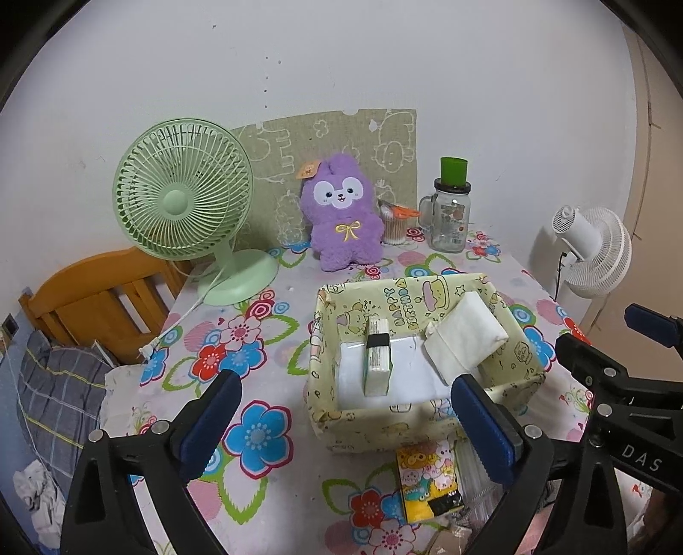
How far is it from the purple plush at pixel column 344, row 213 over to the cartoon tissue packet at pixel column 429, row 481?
407 mm
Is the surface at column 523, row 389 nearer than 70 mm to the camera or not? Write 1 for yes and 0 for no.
0
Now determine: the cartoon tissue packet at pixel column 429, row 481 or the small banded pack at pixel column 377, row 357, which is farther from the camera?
the small banded pack
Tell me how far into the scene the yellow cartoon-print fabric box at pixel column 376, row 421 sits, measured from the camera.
157 mm
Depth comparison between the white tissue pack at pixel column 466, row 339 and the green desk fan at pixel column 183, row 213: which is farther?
the green desk fan
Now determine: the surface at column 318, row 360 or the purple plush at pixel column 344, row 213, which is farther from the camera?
the purple plush at pixel column 344, row 213
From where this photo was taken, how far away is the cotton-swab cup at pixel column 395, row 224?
512 mm
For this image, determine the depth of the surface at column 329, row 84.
410 mm
